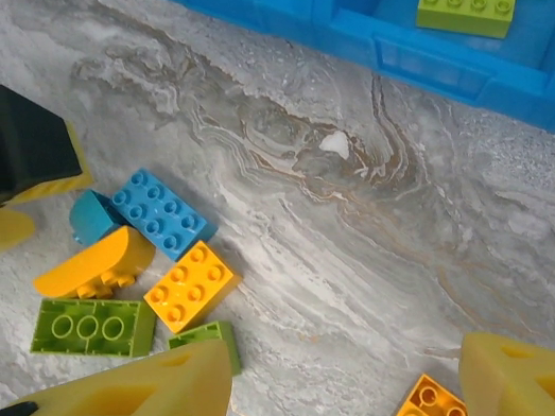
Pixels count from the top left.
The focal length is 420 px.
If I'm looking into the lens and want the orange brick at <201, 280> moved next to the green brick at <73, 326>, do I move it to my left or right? right
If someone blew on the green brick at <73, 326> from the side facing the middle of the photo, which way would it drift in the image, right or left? left
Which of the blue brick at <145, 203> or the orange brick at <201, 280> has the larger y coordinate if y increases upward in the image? the blue brick
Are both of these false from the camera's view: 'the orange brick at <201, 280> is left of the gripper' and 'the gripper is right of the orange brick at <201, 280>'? no
